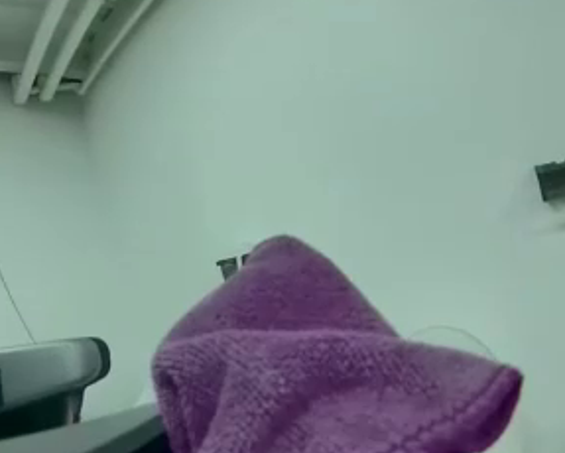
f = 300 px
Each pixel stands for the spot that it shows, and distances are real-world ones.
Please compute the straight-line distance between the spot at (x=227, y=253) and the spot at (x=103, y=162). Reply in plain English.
~117.9 cm

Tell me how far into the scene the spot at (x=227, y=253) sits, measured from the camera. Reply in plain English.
Roughly 130.2 cm from the viewpoint.

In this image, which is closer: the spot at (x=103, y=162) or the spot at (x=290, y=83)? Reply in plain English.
The closer one is the spot at (x=290, y=83).

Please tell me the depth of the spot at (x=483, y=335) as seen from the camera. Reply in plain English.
It's 83.8 cm away.

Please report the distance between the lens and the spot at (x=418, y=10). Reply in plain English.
Approximately 83.0 cm.

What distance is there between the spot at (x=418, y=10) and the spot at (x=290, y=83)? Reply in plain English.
roughly 49.2 cm

